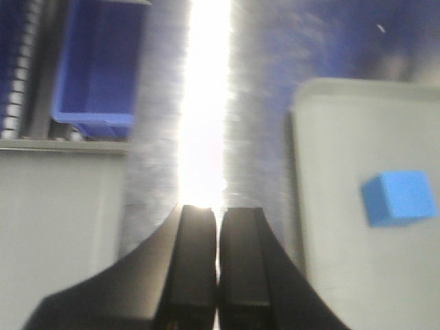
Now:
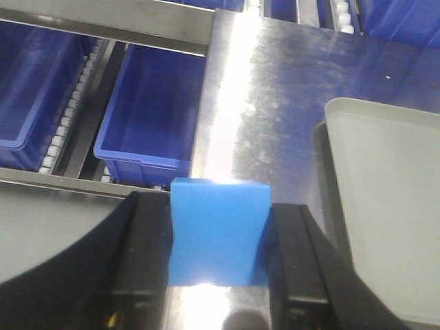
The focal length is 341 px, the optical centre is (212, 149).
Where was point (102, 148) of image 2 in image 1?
[61, 110]
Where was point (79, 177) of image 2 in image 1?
[48, 137]
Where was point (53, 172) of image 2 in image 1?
[18, 136]
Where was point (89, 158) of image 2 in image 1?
hidden
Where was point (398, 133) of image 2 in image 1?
[386, 117]
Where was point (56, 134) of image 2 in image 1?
[13, 91]
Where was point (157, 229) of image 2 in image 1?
on the gripper
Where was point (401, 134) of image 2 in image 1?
[390, 119]
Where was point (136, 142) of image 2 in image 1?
[104, 91]
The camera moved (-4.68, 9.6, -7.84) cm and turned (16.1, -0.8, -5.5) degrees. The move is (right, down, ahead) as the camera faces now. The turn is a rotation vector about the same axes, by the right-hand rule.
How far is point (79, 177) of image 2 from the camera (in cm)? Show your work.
Match in image 1: (48, 137)
Lens distortion: small
Without the rotation = (48, 137) rotated by (-16.1, 0.8, 5.5) degrees = (47, 218)
Disparity in y = 218 - 177 = 41 px
Pixels from centre = 218 - 149 = 69 px
Depth = (focal length × move down - pixels from centre × move ahead) / disparity = (341 × 9.6 - 69 × (-7.84)) / 41 = (3273.6 - (-540.96)) / 41 = 3814.56 / 41 = 93.0 cm
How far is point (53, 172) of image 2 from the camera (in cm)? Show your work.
Match in image 1: (18, 136)
Lens distortion: small
Without the rotation = (18, 136) rotated by (-16.1, 0.8, 5.5) degrees = (18, 214)
Disparity in y = 214 - 172 = 42 px
Pixels from centre = 214 - 149 = 65 px
Depth = (focal length × move down - pixels from centre × move ahead) / disparity = (341 × 9.6 - 65 × (-7.84)) / 42 = (3273.6 - (-509.6)) / 42 = 3783.2 / 42 = 90.1 cm
